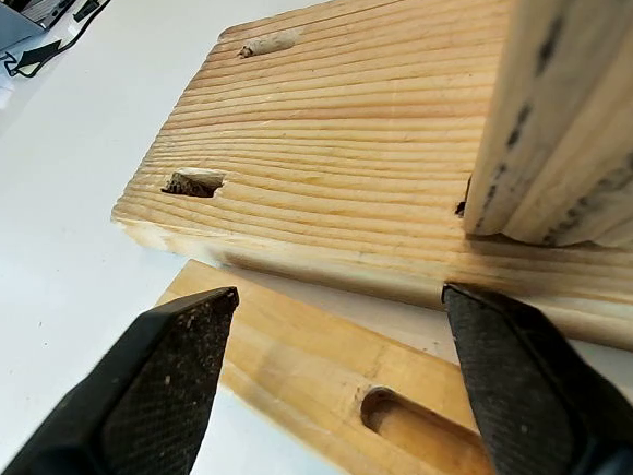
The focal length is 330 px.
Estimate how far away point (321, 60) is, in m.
0.155
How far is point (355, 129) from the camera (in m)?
0.127
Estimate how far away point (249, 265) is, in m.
0.150
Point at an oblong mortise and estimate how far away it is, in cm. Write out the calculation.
Location: (425, 428)
Edges: (417, 457), (440, 415)
Apparent size = √((440 − 417)² + (457 − 415)²) = 48 px
Real size ≈ 1.3 cm
Depth = focal length × real size / apparent size = 330 × 1.3 / 48 = 8.9 cm
